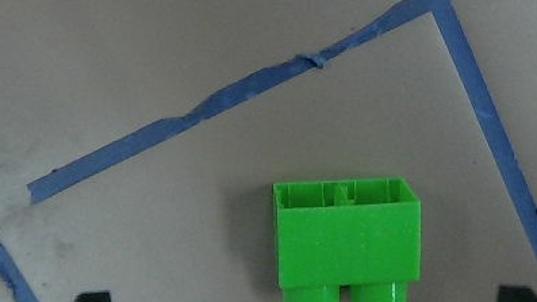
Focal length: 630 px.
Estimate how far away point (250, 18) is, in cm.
28.6
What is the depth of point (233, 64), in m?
0.29
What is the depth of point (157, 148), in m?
0.29
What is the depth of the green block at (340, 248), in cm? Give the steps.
Actual span ≈ 6.2 cm
Edge pixels: (278, 251), (420, 245)
Apparent span = √((420 − 278)² + (251 − 245)²) = 142 px
Distance from the camera = focal length × actual span / apparent span = 630 × 6.2 / 142 = 27.5 cm
